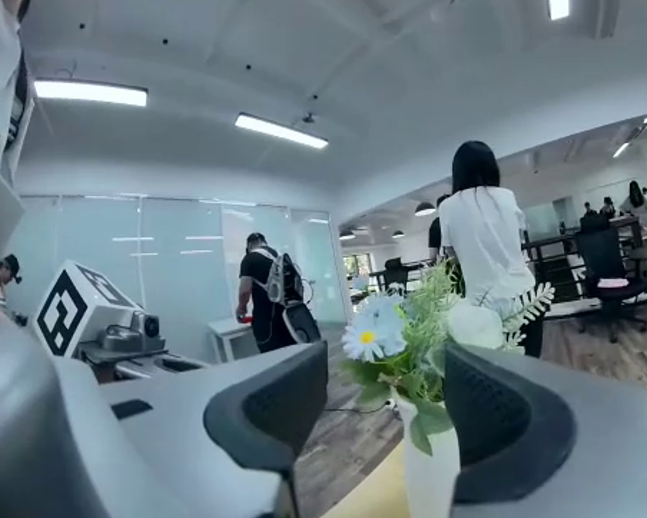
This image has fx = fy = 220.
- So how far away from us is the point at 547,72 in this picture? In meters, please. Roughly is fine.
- 1.3 meters
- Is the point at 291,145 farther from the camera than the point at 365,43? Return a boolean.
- True
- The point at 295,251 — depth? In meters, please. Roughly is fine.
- 4.2 meters
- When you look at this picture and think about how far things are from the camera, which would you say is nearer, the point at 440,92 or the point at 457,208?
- The point at 457,208
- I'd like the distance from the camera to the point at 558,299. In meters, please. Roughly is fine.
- 1.9 meters
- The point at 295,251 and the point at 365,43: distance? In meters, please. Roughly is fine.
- 3.6 meters
